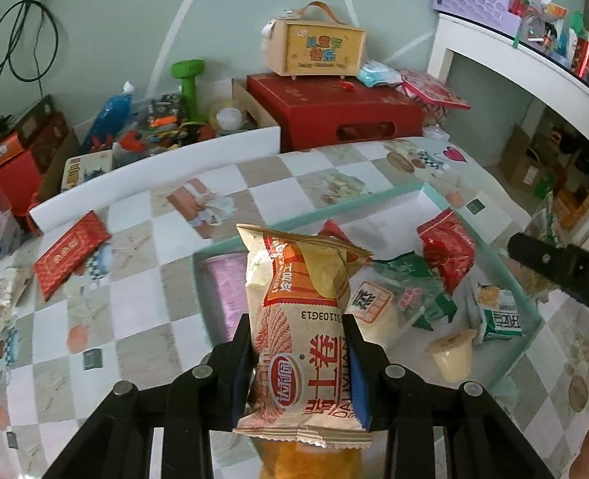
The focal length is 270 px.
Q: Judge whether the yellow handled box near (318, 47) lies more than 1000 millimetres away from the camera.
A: no
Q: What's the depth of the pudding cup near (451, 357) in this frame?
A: Roughly 16.8 centimetres from the viewpoint.
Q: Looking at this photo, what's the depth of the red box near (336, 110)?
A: 43.6 centimetres.
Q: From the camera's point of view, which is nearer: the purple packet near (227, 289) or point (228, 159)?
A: The purple packet near (227, 289) is in front.
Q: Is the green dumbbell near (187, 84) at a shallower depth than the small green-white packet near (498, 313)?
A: no
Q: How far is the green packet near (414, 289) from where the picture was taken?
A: Approximately 17.7 centimetres.
